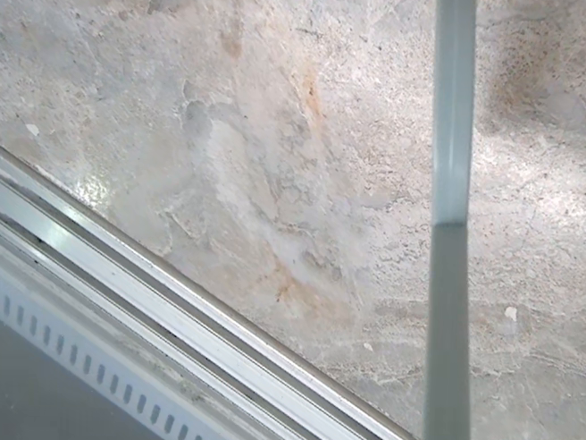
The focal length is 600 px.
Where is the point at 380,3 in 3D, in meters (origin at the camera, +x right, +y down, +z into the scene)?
(0.035, -0.080, 0.233)

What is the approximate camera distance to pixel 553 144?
0.219 meters

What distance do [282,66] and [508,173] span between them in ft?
0.355

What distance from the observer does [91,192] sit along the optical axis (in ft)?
1.220

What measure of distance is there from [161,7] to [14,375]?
0.308 m

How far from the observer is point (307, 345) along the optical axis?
33.9 cm

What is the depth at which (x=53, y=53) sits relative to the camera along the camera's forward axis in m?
0.338

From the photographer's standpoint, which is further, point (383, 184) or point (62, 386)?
point (62, 386)

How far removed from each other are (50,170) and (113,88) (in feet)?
0.257

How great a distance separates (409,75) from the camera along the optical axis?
0.786 feet

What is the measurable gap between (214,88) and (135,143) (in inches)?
2.52

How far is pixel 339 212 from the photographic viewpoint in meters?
0.288

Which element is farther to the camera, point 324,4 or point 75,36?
point 75,36

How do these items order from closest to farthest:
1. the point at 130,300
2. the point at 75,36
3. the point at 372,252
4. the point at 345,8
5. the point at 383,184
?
the point at 345,8 → the point at 383,184 → the point at 372,252 → the point at 75,36 → the point at 130,300

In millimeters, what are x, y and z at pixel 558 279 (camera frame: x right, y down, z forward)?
(115, 25, 243)

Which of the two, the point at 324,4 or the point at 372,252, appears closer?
the point at 324,4

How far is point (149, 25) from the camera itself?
0.978ft

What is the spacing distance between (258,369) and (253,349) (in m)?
0.014

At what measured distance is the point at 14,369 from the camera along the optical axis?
1.602 ft

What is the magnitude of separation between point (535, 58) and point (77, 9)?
22.2cm

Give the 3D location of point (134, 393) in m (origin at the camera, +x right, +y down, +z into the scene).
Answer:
(-0.095, 0.103, 0.429)

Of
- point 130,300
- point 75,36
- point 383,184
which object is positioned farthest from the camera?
point 130,300

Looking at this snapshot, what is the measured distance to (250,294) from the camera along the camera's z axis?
0.343 metres
